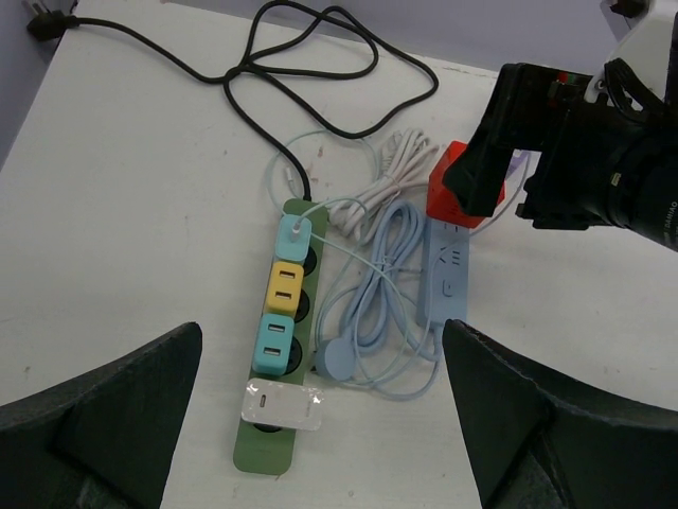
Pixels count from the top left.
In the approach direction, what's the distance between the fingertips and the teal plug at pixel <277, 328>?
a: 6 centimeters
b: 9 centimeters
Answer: b
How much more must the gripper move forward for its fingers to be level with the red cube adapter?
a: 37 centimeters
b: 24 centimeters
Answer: b
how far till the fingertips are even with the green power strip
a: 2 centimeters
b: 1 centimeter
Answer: a
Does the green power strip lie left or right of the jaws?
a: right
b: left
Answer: b
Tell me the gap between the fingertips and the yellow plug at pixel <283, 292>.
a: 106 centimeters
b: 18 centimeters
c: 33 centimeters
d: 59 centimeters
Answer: b
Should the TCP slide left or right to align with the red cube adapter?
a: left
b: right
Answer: b
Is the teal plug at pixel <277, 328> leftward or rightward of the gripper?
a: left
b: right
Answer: a
